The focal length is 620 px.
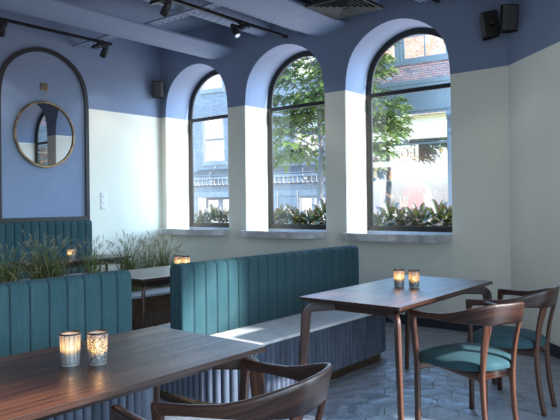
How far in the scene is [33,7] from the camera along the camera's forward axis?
626 cm

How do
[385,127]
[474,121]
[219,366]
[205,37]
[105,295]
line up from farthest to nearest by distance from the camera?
1. [205,37]
2. [385,127]
3. [474,121]
4. [105,295]
5. [219,366]

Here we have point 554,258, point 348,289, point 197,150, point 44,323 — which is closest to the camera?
point 44,323

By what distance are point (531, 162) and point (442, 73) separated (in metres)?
1.81

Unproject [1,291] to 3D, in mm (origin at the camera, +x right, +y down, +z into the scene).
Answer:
(-1394, 408, 3058)

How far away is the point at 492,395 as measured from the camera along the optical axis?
14.2 feet

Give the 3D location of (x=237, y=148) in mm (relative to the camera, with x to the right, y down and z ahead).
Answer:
(-585, -837, 8407)

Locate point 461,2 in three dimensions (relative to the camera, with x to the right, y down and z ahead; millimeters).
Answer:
(1877, -2150, 6430)

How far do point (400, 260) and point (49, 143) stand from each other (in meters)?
4.66

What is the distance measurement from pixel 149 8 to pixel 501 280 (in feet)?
17.7

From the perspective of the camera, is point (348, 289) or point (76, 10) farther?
point (76, 10)

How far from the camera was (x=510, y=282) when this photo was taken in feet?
20.2

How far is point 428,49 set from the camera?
7.20 metres

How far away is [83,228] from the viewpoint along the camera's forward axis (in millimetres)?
8215

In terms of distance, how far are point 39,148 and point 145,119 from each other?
1.83 metres

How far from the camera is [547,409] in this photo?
13.2 feet

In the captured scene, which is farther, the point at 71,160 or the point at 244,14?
the point at 71,160

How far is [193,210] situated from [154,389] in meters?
6.84

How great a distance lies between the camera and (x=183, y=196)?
961 cm

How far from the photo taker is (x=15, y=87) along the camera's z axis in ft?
24.8

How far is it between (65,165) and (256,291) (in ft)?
15.0

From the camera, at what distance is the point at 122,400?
3.14 m

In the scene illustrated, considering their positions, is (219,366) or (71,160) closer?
(219,366)
